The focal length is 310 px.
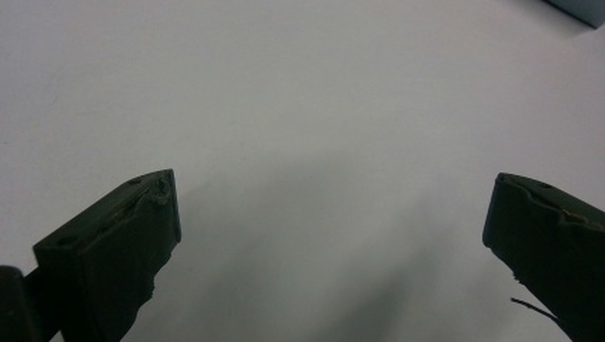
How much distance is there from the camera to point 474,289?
11.9cm

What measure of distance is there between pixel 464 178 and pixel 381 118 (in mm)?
49

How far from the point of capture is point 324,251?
12.2 centimetres

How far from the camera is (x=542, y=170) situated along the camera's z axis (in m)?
0.151

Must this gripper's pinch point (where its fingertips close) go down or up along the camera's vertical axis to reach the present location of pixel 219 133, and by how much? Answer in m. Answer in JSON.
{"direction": "up", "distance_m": 0.026}

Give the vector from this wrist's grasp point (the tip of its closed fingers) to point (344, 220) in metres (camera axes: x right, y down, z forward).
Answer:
(0.008, 0.013, 0.016)

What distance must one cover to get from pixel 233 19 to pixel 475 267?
0.190 metres

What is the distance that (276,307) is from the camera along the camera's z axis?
11.0cm

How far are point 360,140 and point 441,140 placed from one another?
0.138ft

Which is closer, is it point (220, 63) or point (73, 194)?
point (73, 194)

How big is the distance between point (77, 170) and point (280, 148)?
0.288 feet

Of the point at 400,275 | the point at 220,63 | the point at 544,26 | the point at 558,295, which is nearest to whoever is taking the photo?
the point at 558,295

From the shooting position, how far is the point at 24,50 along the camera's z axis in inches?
6.59

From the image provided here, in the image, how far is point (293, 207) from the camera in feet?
0.428

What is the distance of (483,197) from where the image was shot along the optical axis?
0.140 m

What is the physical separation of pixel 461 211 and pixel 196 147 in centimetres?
12.3

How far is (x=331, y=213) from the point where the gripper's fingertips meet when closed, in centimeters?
2.0

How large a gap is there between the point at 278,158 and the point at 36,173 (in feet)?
0.337

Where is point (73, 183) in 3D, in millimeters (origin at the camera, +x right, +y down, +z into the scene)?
(-96, 5, 129)

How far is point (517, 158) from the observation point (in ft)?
0.503

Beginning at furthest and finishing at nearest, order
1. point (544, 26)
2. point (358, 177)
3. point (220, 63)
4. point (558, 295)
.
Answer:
point (544, 26) → point (220, 63) → point (358, 177) → point (558, 295)

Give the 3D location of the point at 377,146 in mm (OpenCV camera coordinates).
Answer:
(36, -12, 151)

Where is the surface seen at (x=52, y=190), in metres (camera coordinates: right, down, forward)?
(-0.103, 0.008, 0.126)

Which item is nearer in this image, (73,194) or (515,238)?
(515,238)

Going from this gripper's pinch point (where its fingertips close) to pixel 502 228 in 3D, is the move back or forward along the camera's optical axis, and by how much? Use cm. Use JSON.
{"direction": "back", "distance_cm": 3.1}

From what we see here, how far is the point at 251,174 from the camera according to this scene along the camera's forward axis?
0.137 metres

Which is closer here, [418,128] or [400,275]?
[400,275]
